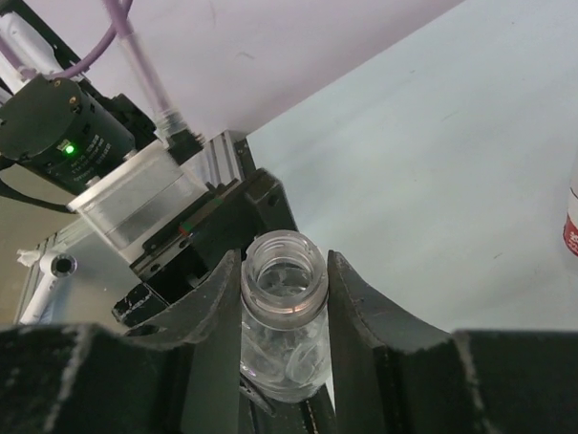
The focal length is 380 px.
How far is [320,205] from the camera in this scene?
1.903 feet

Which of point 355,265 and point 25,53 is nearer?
point 25,53

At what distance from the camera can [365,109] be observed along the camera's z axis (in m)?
0.656

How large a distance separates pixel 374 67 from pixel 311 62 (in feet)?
0.442

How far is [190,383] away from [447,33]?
766 mm

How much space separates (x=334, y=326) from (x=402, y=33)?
0.807m

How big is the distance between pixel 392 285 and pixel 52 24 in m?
0.672

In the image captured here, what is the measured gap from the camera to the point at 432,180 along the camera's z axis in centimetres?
50.9

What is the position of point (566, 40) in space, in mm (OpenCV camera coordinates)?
(403, -256, 535)

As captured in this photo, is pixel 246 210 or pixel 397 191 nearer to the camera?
pixel 246 210

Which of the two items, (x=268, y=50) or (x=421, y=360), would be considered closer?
(x=421, y=360)

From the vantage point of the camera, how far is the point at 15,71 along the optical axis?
346 mm

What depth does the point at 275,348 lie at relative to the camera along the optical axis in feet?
0.496

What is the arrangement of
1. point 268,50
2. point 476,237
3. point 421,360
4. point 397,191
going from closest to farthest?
point 421,360
point 476,237
point 397,191
point 268,50

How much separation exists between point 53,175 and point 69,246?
763 mm

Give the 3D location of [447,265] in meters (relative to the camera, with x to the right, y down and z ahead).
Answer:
(0.185, 0.056, 0.434)

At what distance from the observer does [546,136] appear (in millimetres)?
465

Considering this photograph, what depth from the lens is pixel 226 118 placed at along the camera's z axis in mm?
810

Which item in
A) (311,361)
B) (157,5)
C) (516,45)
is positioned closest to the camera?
(311,361)

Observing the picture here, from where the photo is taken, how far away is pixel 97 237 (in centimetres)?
83.2

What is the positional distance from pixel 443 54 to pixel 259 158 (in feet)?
1.230

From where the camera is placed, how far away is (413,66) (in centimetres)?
66.0

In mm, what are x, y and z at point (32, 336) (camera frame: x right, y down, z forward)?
(-24, 11, 35)
